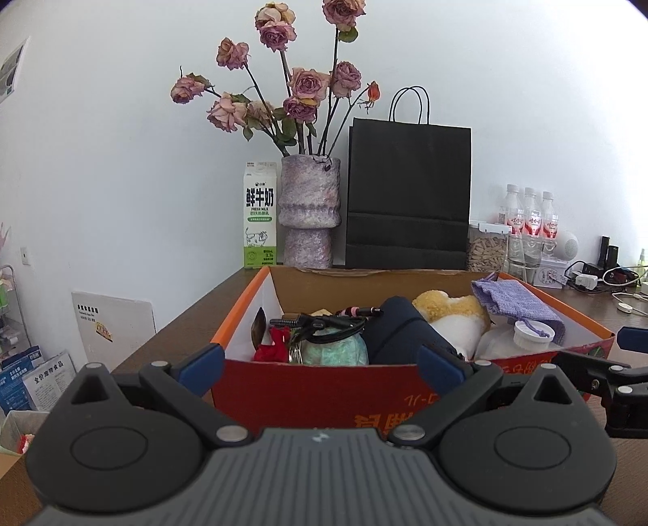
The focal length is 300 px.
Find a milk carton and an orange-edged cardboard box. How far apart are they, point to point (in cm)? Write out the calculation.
Milk carton: at (259, 178), depth ≈ 61.0 cm
Orange-edged cardboard box: at (259, 395), depth ≈ 16.2 cm
Offset across the image ≈ 28.4 cm
Depth offset = 61.0 − 16.2 = 44.8 cm
Distance = √(offset across the image² + depth offset²) = √(28.4² + 44.8²) = 53.0 cm
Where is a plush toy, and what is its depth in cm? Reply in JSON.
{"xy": [460, 320], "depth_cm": 26.7}
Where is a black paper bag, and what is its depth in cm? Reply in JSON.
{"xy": [408, 172], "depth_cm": 56.9}
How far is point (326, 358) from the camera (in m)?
0.221
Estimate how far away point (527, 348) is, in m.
0.211
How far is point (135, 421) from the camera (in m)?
0.055
